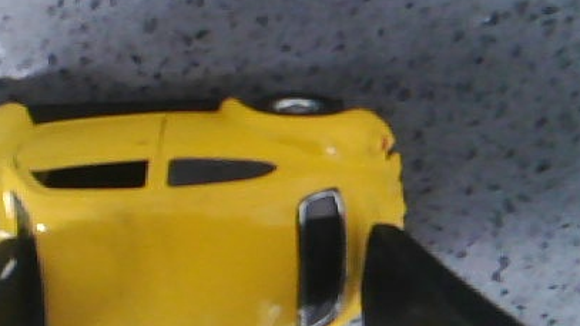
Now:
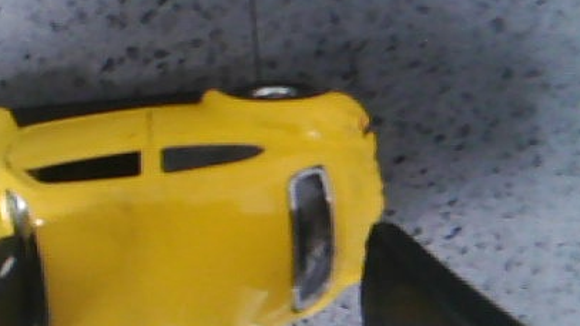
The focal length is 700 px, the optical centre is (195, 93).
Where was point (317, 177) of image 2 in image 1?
moved
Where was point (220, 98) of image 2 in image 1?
moved
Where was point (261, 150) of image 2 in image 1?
moved
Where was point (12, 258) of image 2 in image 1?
on the gripper
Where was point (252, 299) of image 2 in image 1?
moved
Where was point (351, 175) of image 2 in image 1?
moved
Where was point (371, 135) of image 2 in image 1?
moved
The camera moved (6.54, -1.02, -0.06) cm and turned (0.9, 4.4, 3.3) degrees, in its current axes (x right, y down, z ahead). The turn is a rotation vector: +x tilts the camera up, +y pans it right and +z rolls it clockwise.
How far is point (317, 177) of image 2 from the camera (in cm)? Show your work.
In image 1: it moved, so can't triangulate
Depth ≈ 11.5 cm
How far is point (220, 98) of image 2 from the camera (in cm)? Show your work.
In image 1: it moved, so can't triangulate
Depth ≈ 12.4 cm
